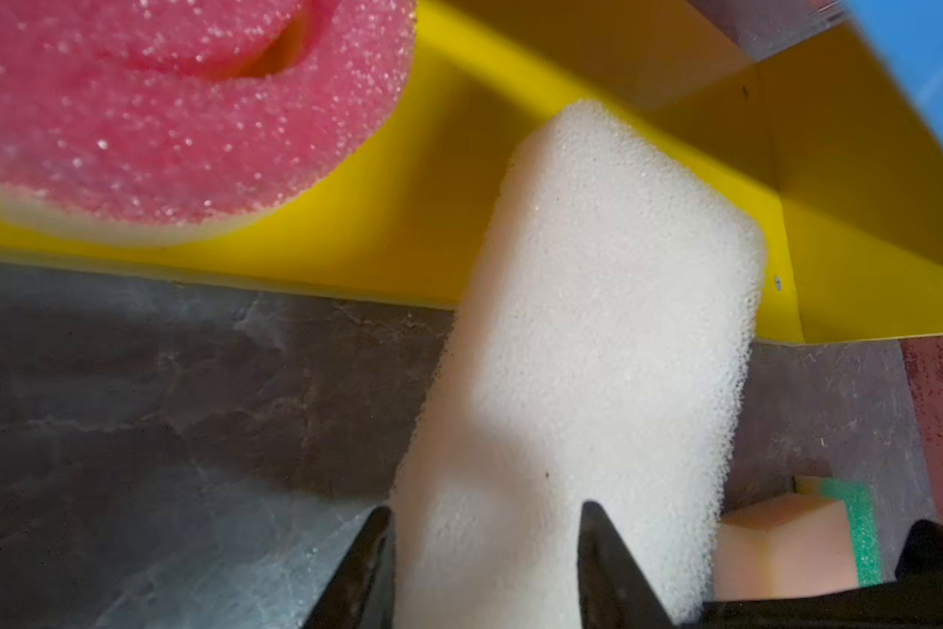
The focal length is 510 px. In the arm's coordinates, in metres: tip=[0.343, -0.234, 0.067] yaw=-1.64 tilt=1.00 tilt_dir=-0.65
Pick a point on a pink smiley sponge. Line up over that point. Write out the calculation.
Pink smiley sponge: at (83, 13)
Where the gripper would land: (477, 535)
Offset right in the image ~ -0.072 m
Offset up in the image ~ 0.075 m
Image right, in the arm's axes = (cos(yaw), sin(yaw)) = (cos(-1.64), sin(-1.64)) = (-0.069, -0.998)
Image up, in the arm's axes = (-sin(yaw), cos(yaw)) = (0.998, -0.069)
Move = offset right * image right + offset up * image up = -0.072 * (-0.069, -0.998) + 0.075 * (0.998, -0.069) = (0.080, 0.067) m
New position = tip + move = (0.343, -0.234) + (0.080, 0.067) = (0.423, -0.167) m
Distance to move = sqrt(0.080**2 + 0.067**2) = 0.104 m
Lined up before the move (within 0.02 m)? 0.104 >= 0.02, so no
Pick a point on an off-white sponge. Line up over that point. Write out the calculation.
Off-white sponge: at (592, 342)
Where the gripper would land: (477, 535)
Offset right in the image ~ 0.023 m
Offset up in the image ~ 0.034 m
Image right, in the arm's axes = (cos(yaw), sin(yaw)) = (cos(-1.64), sin(-1.64)) = (-0.069, -0.998)
Image up, in the arm's axes = (-sin(yaw), cos(yaw)) = (0.998, -0.069)
Move = offset right * image right + offset up * image up = 0.023 * (-0.069, -0.998) + 0.034 * (0.998, -0.069) = (0.032, -0.025) m
New position = tip + move = (0.343, -0.234) + (0.032, -0.025) = (0.375, -0.259) m
Distance to move = sqrt(0.032**2 + (-0.025)**2) = 0.041 m
Lined up before the move (within 0.02 m)? 0.041 >= 0.02, so no
